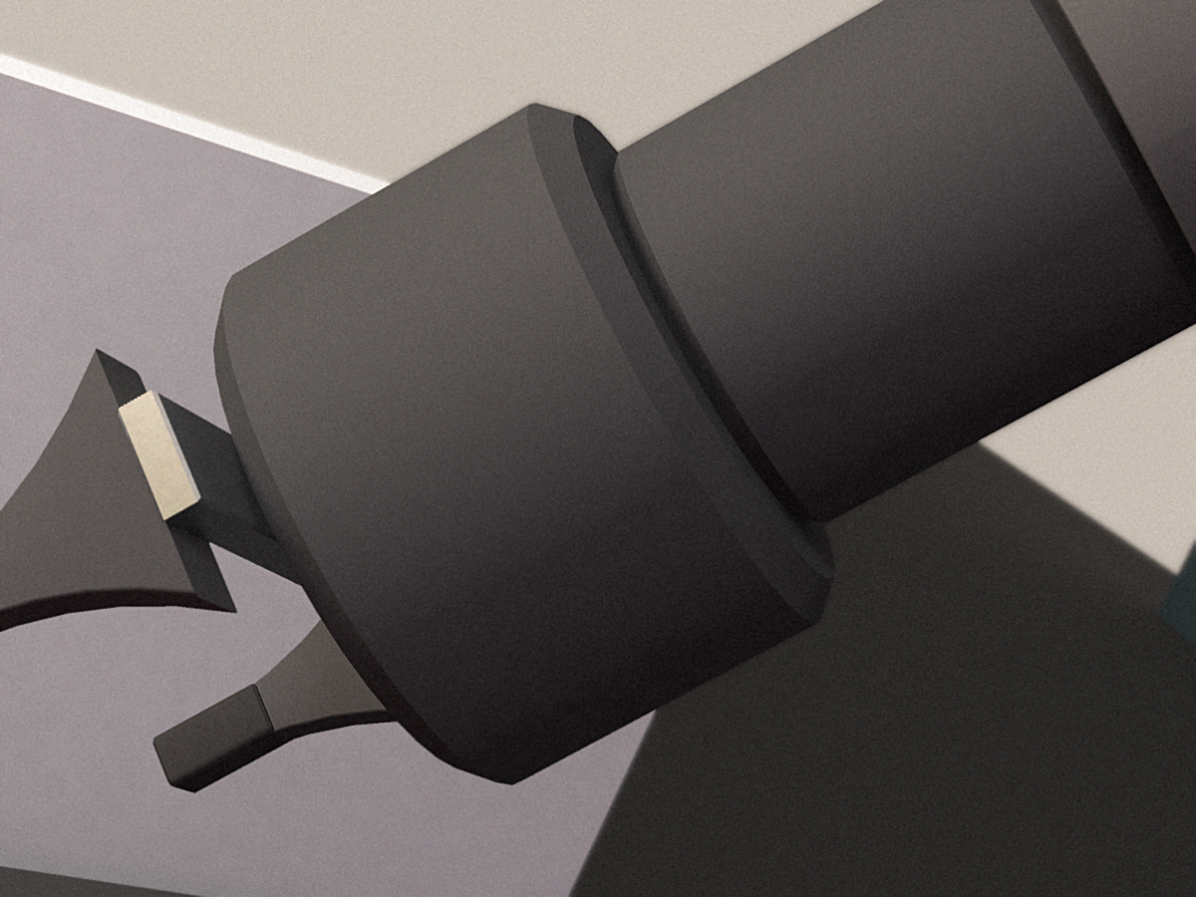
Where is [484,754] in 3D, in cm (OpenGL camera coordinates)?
(-1.6, -4.2, -41.7)

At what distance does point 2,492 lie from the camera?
643mm

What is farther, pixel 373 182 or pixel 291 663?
pixel 373 182

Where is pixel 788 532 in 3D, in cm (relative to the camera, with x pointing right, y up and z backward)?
(2.6, -1.1, -41.2)

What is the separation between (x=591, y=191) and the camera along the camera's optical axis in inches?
15.92

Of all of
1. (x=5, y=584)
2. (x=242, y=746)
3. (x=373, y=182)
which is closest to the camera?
(x=5, y=584)

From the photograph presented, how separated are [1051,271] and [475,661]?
9.2cm

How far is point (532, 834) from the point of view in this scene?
29.86 inches

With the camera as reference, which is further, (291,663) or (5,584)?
(291,663)

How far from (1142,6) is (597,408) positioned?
8.6 cm

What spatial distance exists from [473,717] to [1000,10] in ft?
0.386

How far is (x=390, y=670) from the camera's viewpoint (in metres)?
0.404

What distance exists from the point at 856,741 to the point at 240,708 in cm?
317.6

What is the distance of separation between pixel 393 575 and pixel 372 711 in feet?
0.293

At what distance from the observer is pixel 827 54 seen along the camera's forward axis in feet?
1.350

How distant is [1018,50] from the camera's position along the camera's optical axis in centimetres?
39.6

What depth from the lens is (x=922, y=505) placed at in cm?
527.0

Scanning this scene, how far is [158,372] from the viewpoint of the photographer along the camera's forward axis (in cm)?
65.0

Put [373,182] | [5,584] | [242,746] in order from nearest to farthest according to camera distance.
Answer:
[5,584] → [242,746] → [373,182]

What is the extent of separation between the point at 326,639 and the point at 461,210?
10.6 centimetres

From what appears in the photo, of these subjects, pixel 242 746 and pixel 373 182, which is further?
pixel 373 182

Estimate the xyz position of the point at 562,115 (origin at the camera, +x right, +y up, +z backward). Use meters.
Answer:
(-0.005, 0.047, -0.425)

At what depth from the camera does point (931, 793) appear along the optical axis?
355.1cm
